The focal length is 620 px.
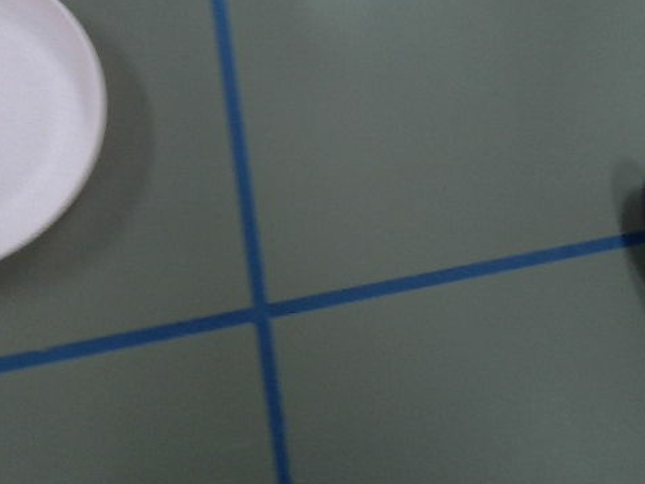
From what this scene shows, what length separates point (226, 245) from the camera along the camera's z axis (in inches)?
16.85

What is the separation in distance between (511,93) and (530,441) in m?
0.257

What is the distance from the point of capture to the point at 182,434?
1.358 ft

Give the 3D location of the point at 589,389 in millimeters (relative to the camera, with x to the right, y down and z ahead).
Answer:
(196, 108, 456)

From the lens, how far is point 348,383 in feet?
1.415

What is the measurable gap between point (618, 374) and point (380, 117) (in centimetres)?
25.9

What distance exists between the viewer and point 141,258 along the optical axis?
1.373ft

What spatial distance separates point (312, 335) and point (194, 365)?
0.081 meters

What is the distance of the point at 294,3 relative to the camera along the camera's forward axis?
17.72 inches

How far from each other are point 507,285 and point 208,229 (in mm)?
218

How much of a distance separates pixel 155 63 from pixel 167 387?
0.220m

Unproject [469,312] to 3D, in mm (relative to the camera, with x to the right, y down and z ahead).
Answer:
(106, 51, 448)

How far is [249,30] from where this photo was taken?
1.459 ft

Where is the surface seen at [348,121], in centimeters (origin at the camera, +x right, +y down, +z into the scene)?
(1.9, -8.7, 44.8)

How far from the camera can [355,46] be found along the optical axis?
1.492ft

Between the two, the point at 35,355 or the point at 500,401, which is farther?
the point at 500,401

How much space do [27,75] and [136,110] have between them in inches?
2.83

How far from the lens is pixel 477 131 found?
0.461m

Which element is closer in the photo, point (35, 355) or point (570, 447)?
point (35, 355)

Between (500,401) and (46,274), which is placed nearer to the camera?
(46,274)

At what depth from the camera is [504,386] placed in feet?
1.465
